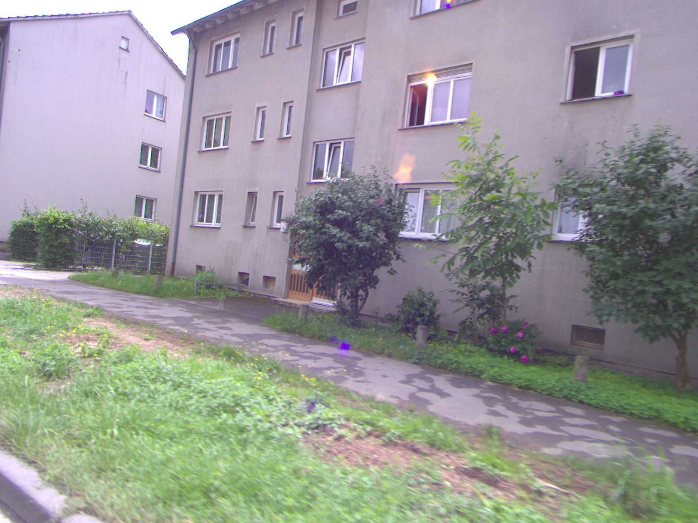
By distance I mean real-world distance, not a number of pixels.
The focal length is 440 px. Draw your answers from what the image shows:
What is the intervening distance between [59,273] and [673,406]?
16914 millimetres

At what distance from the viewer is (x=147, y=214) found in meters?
24.9

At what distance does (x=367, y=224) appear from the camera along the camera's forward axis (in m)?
8.11

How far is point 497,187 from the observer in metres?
6.81

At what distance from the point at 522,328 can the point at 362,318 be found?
15.4 ft

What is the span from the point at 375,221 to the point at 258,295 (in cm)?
657

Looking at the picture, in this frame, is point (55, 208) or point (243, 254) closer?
point (243, 254)

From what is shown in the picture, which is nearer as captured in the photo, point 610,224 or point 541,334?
point 610,224

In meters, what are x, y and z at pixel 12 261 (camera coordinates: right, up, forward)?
(-12.99, -0.03, 17.05)

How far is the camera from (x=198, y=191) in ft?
51.8

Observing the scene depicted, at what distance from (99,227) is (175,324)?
10.7 metres

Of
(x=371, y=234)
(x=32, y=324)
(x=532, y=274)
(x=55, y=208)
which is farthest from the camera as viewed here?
(x=55, y=208)

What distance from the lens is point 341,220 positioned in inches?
356

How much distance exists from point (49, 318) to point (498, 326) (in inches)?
279

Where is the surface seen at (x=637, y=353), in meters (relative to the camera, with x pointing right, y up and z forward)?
(4.99, -1.54, 7.45)

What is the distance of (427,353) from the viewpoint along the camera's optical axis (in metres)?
6.81

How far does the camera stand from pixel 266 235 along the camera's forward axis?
13431 mm

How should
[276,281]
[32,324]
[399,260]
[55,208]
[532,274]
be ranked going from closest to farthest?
[32,324], [532,274], [399,260], [276,281], [55,208]

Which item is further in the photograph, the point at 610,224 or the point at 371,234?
the point at 371,234

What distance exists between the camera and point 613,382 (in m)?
6.37

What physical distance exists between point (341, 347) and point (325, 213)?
9.35 ft

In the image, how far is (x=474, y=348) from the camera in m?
7.81

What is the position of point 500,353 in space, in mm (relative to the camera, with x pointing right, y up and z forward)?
(2624, -1544, 7477)
